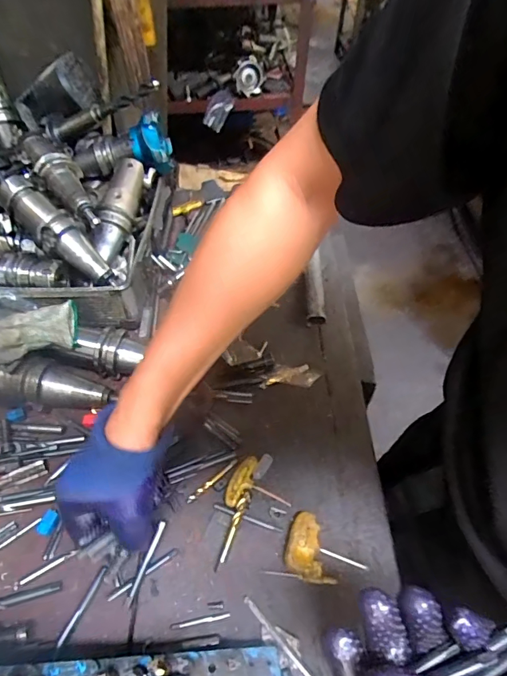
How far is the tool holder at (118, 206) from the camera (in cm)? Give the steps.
Edges: (134, 159), (104, 261)
Actual span ≈ 14.8 cm
Span in the image = √((134 − 104)² + (261 − 159)²) = 106 px
Focal length ≈ 430 px
Distance = focal length × actual span / span in the image = 430 × 14.8 / 106 = 60.0 cm
